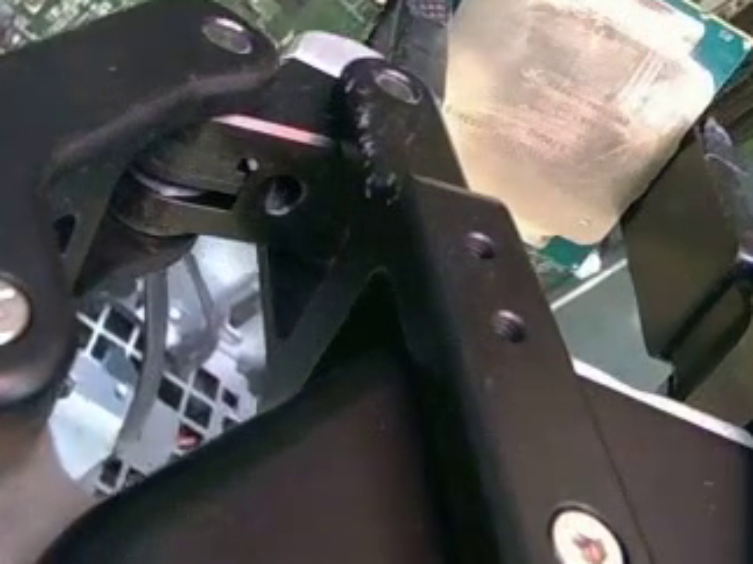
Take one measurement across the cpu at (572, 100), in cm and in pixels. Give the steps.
True size ≈ 4.1 cm
Edges: (449, 27), (669, 158)
Size in pixels = sqrt((669 - 449)^2 + (158 - 27)^2) = 256 px
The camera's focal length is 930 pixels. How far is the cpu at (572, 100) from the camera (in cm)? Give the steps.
Depth = focal length * true size / size in pixels = 930 * 4.1 / 256 = 14.9 cm
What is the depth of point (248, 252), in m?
0.327
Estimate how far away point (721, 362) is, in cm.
11.6
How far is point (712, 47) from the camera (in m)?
0.142
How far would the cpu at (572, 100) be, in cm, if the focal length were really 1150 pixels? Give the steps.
Depth = focal length * true size / size in pixels = 1150 * 4.1 / 256 = 18.4 cm
